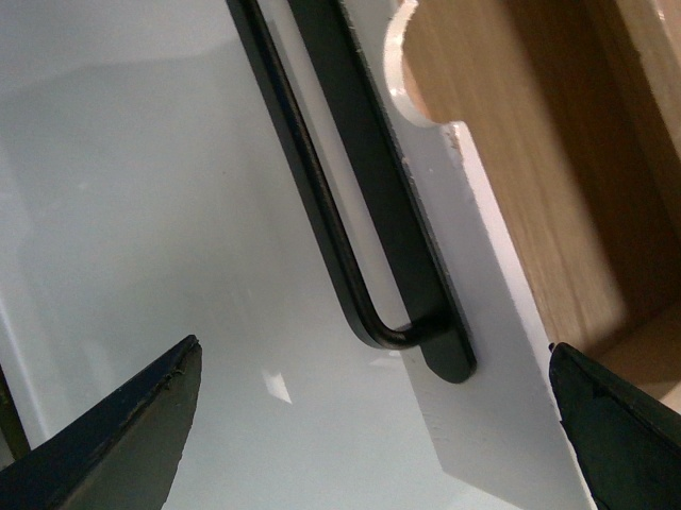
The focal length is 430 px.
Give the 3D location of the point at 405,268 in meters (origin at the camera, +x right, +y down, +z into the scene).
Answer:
(0.025, 0.003, 0.160)

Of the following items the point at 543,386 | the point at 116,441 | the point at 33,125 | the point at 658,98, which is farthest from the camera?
the point at 33,125

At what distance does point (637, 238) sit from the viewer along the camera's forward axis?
0.270 metres

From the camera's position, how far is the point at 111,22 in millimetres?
292

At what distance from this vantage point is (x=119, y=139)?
0.926 feet

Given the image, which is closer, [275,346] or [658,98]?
[658,98]

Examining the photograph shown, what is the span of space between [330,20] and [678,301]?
0.280 metres

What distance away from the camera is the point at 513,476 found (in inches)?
6.04

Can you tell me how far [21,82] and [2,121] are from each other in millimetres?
29

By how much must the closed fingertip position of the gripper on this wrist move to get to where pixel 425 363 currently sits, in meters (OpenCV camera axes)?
(0.028, 0.021, 0.078)

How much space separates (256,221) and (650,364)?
0.847 ft

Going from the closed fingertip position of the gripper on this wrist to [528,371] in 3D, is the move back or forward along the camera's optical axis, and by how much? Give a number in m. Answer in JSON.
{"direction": "forward", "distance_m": 0.033}

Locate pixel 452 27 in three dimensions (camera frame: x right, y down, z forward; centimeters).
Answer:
(6.3, -13.2, 23.8)

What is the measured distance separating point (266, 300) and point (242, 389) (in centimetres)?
6.3

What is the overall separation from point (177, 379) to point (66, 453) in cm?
2.4

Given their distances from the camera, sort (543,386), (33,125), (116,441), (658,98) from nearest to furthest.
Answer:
(116,441) < (543,386) < (658,98) < (33,125)

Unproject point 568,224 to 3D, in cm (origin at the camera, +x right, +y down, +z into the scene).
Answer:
(13.5, -2.1, 24.9)

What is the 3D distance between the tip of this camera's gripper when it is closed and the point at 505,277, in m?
0.055

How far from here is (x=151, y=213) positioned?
282 millimetres

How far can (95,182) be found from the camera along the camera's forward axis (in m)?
0.272

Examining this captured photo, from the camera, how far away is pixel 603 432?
0.269 feet

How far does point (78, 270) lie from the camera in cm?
26.0

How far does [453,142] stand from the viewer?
133 mm

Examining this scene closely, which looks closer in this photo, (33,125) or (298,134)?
(298,134)

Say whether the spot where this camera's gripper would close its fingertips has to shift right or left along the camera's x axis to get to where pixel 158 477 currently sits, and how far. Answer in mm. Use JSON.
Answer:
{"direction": "left", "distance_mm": 43}

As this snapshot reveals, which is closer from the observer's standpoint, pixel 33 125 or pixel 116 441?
pixel 116 441

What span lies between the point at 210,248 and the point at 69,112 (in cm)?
12.5
